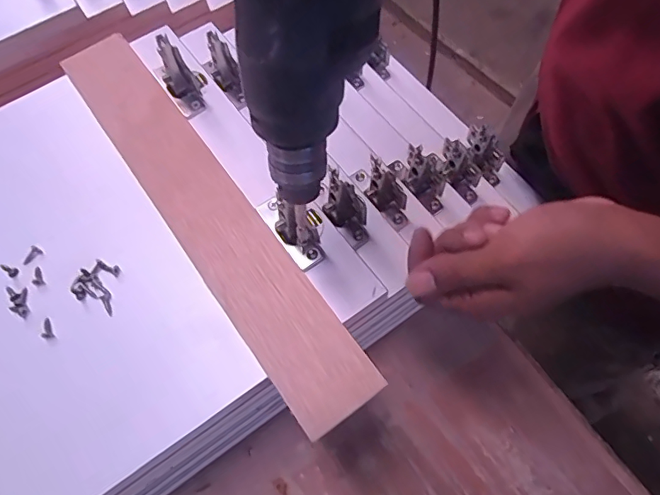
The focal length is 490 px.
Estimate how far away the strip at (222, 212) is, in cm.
37.4
